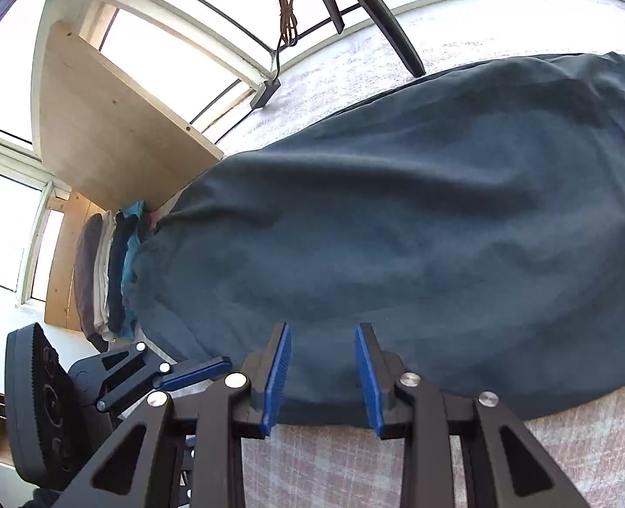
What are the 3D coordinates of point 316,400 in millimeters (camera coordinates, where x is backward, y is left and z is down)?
(-150, -2, 91)

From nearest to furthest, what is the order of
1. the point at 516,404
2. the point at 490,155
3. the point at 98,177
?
the point at 516,404 → the point at 490,155 → the point at 98,177

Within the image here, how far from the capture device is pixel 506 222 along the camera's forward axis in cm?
11.7

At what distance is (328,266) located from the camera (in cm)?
18.2

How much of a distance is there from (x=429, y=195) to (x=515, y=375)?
0.115 m

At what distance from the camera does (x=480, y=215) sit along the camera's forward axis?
128 mm

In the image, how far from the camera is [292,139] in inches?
9.65

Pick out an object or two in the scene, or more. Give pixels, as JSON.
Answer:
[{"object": "wooden panel", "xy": [104, 122]}]

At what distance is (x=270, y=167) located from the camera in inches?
9.37

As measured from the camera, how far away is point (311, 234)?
20.0 centimetres

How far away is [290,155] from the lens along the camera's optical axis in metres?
0.230

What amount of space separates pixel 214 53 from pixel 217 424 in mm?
432

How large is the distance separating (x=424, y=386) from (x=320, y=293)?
0.113 m

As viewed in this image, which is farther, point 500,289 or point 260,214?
point 260,214

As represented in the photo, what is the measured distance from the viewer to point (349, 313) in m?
0.161

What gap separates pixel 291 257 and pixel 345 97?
17.2cm

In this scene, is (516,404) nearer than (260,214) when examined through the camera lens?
Yes

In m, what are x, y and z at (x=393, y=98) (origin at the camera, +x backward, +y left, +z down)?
(-0.189, -0.066, -0.130)
